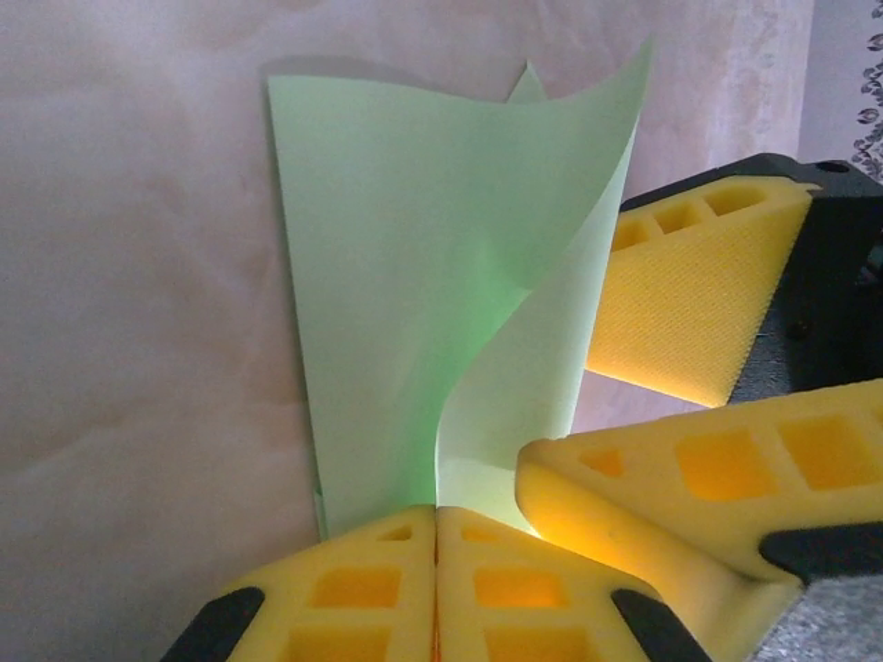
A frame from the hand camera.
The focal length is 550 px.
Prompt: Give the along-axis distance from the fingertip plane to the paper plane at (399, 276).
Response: 20 millimetres.

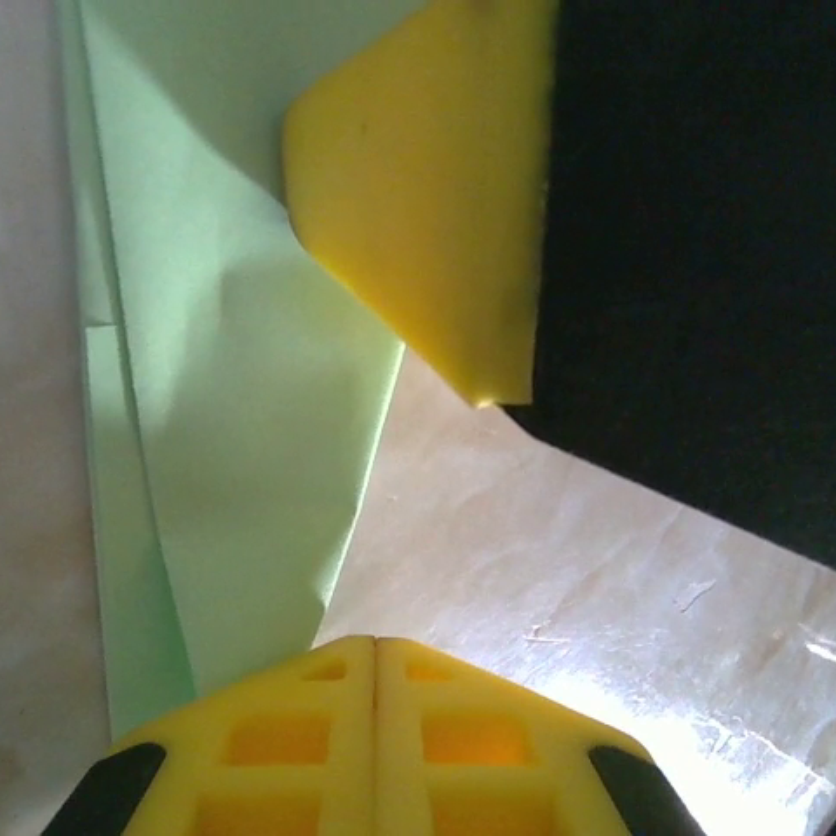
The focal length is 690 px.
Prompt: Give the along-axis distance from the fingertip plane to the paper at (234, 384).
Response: 7 millimetres.

